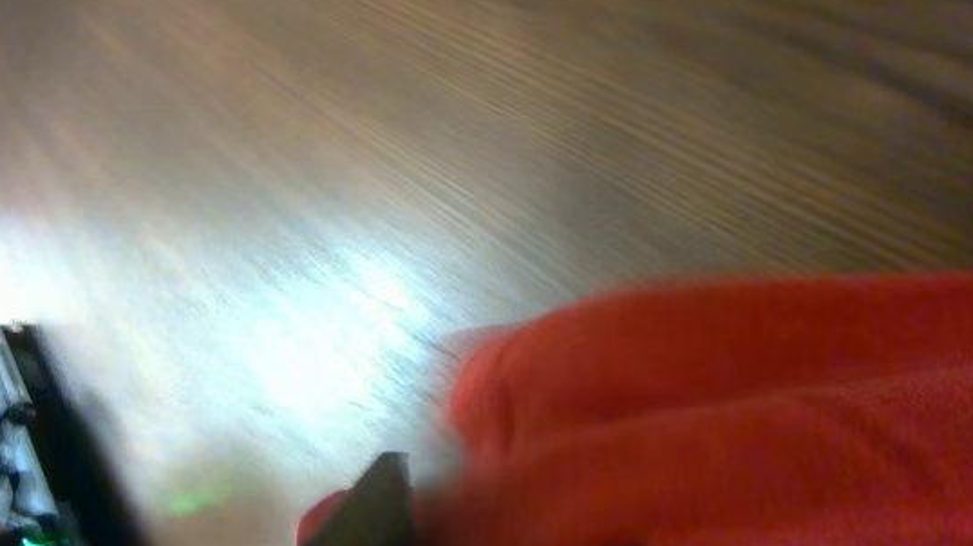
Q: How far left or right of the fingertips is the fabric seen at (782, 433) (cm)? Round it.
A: right by 6 centimetres
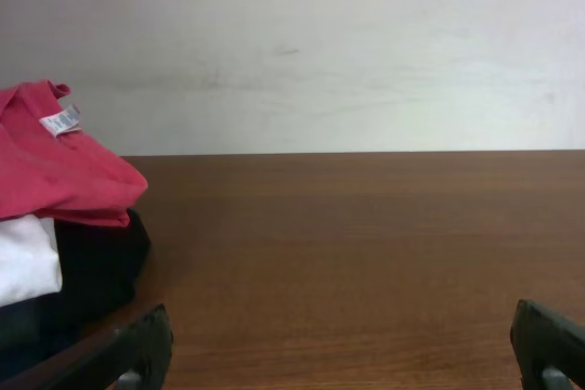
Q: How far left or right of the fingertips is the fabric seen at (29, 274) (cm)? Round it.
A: left by 21 centimetres
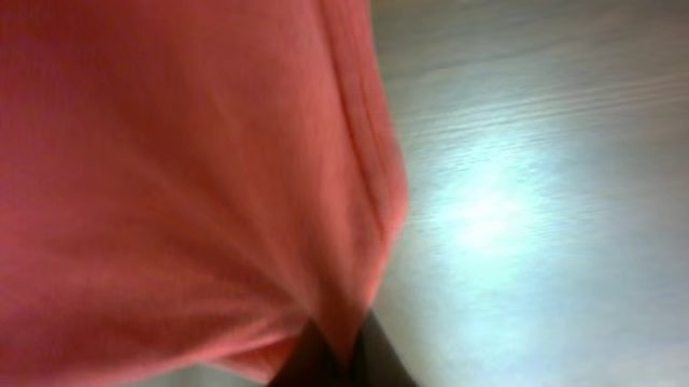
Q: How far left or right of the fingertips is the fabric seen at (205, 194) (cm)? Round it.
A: left by 6 centimetres
